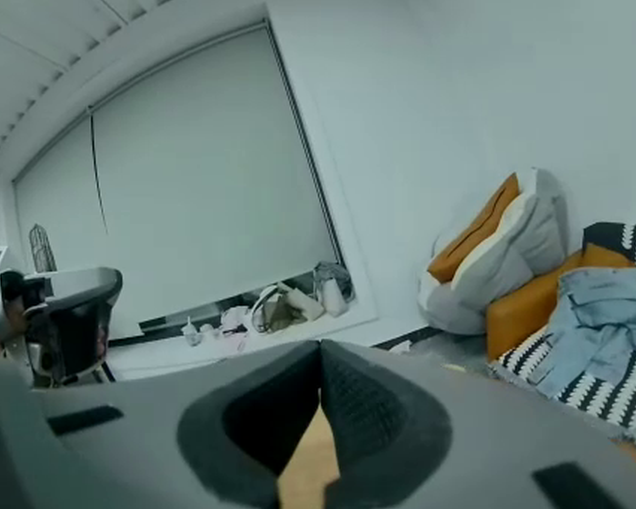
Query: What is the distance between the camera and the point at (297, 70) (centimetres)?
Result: 112.7 centimetres
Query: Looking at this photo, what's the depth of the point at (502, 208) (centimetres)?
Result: 70.8 centimetres
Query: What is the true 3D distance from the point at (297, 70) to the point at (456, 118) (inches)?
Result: 41.0 inches
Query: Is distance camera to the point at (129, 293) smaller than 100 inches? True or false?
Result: true
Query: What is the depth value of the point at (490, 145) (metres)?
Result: 1.049 metres
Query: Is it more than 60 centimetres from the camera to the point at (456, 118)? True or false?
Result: true
